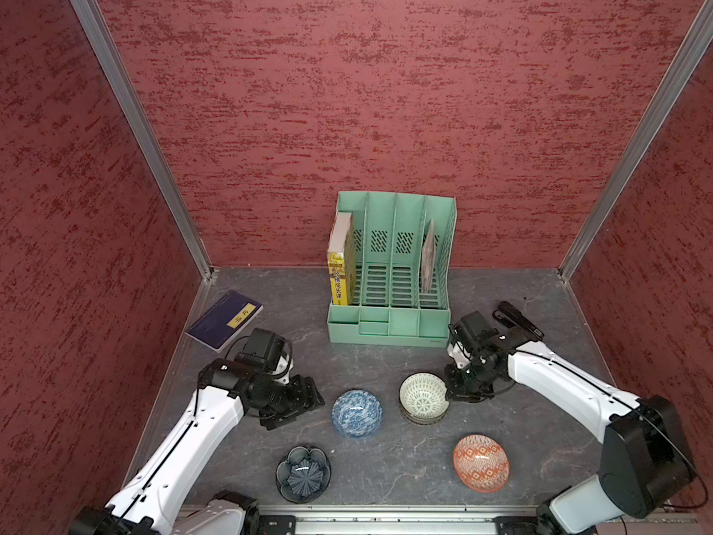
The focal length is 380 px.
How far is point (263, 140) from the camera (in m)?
0.94
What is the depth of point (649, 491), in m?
0.44
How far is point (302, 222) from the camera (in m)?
1.13
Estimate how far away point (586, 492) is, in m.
0.56
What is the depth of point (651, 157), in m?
0.90
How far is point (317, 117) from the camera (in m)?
0.89
